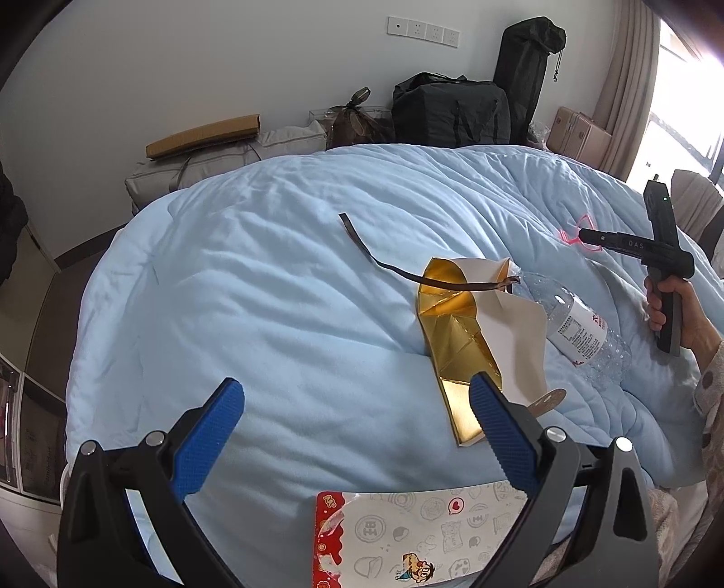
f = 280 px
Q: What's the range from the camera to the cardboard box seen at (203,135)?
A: I'd estimate 25.1 in.
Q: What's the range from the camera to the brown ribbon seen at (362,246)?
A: I'd estimate 8.8 in.
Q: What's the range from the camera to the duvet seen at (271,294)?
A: I'd estimate 7.8 in.
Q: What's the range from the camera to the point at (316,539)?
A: I'd estimate 4.3 in.
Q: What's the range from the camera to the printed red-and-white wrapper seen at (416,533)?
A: I'd estimate 4.8 in.
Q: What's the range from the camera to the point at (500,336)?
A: I'd estimate 7.2 in.
